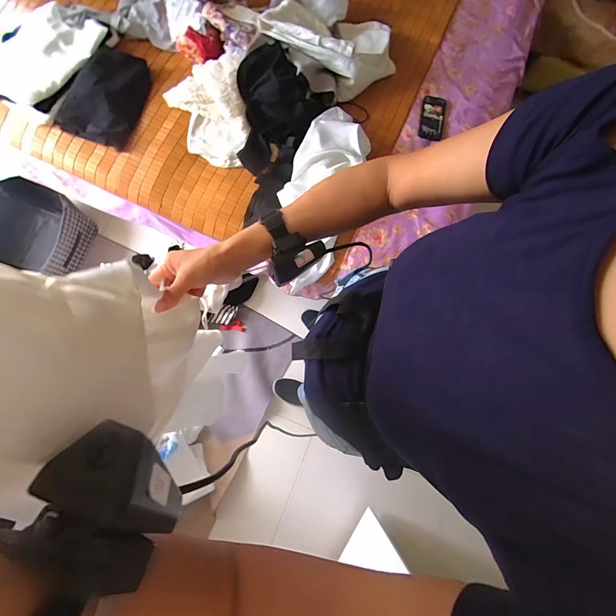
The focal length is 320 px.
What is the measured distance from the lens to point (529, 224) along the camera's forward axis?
212 mm

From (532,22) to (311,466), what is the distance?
202.2 centimetres

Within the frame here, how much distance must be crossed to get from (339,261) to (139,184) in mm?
688

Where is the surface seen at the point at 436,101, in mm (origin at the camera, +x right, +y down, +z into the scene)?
(465, -751, 1139)

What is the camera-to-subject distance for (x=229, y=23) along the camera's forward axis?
3.185 ft

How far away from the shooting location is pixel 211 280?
1.237ft

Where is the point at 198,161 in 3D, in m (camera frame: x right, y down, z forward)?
(-0.363, -0.486, 1.036)

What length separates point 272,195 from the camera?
3.281 ft

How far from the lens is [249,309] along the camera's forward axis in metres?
1.42

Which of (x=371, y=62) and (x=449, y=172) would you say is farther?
(x=371, y=62)

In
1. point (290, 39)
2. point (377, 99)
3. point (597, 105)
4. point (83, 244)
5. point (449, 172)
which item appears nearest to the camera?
point (597, 105)

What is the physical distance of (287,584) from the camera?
0.20 meters

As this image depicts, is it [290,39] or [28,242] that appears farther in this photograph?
[28,242]

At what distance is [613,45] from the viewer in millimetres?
1377

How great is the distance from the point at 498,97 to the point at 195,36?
1.10 metres

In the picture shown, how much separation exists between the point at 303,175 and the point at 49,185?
39.25 inches

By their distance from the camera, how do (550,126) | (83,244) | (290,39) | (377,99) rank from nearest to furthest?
(550,126), (290,39), (377,99), (83,244)

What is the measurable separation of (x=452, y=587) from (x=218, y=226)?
1.01 metres

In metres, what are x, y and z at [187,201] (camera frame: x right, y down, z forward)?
(-0.393, -0.346, 1.019)

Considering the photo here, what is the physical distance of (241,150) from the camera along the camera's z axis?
3.341 ft

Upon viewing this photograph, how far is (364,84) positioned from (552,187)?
3.662ft

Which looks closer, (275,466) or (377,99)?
(377,99)

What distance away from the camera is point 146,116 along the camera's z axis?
1034 mm
